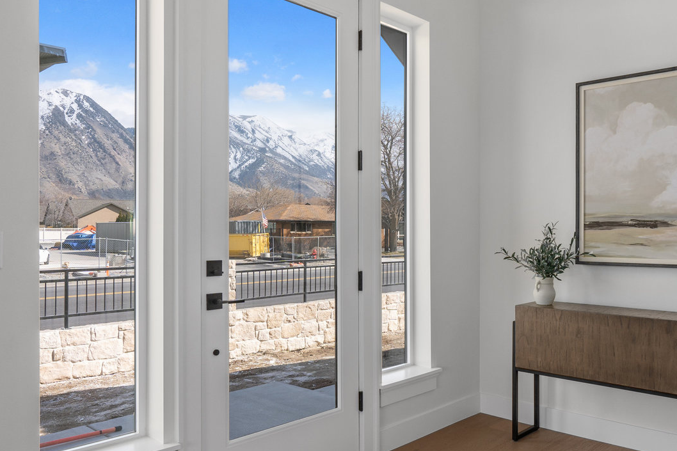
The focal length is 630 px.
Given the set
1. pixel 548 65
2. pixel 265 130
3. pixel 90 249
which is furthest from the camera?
pixel 548 65

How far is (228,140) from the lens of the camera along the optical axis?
8.73 feet

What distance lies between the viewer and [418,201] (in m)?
3.58

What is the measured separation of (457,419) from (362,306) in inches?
43.9

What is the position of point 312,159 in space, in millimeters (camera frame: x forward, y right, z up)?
(2999, -108, 309)

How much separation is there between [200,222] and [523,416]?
2.25 metres

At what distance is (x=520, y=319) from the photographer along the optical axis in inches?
128

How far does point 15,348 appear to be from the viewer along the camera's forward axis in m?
2.09

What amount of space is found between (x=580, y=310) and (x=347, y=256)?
1.21 meters

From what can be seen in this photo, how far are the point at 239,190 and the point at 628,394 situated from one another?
226 centimetres

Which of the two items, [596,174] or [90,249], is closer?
[90,249]

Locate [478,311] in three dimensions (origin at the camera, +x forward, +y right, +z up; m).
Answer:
(3.87, 0.89, -0.55)

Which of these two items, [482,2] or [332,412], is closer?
[332,412]

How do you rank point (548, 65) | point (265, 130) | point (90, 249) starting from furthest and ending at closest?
point (548, 65), point (265, 130), point (90, 249)

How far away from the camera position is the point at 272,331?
2816mm

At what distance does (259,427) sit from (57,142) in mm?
1378

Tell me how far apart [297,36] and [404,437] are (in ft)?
6.95

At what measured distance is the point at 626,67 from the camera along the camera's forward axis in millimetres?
3168

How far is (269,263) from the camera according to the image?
281 centimetres

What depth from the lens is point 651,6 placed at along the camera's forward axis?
3.08 m

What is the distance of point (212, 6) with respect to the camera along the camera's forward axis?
2600mm

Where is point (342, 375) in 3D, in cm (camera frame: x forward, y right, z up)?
(306, 3, -73)

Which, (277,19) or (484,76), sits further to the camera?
(484,76)
